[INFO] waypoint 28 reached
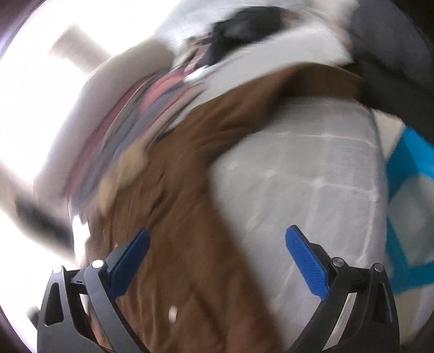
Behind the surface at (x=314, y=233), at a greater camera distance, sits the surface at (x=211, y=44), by 584 mm.
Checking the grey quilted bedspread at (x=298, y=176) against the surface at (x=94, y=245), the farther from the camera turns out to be the surface at (x=94, y=245).
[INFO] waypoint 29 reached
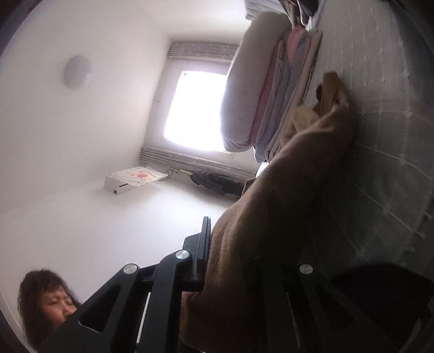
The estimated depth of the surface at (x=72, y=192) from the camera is 1529 mm.
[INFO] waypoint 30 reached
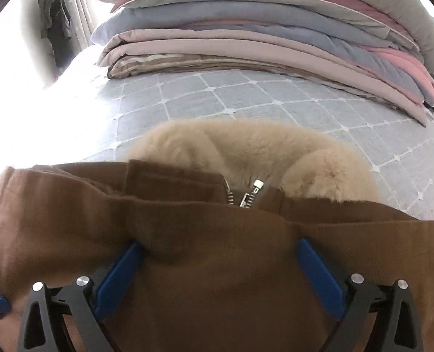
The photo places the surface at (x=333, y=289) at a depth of 64 mm.
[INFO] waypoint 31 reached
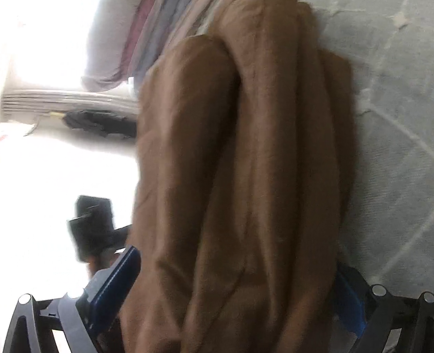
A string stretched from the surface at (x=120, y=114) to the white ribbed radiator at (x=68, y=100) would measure 755 mm.
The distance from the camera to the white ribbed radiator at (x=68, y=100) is 2051 mm.
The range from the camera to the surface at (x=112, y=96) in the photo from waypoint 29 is 1873 mm.
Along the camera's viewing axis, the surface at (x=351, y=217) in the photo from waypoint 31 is 104 mm out.
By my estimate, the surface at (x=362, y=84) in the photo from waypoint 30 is 317 mm from the camera.
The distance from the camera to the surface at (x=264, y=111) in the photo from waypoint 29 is 924 mm.
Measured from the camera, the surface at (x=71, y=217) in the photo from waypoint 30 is 115 mm away.
